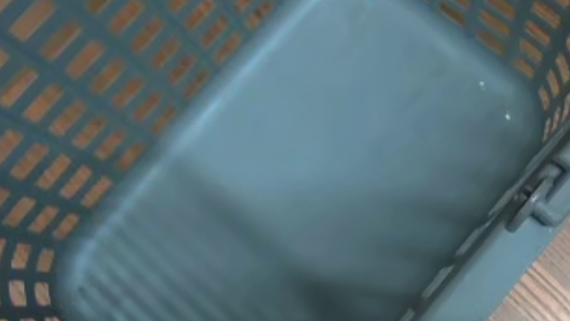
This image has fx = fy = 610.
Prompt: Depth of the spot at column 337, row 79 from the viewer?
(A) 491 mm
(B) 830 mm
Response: A

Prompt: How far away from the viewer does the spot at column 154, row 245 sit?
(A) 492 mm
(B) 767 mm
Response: A

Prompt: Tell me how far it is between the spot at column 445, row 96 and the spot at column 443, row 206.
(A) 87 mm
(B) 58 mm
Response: A

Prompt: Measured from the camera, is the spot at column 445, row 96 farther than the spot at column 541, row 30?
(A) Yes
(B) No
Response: A

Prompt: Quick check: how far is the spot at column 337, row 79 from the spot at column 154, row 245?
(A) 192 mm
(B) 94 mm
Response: A

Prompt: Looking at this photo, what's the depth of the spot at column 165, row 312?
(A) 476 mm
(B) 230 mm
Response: A

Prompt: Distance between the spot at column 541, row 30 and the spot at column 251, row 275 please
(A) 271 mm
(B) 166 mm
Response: A

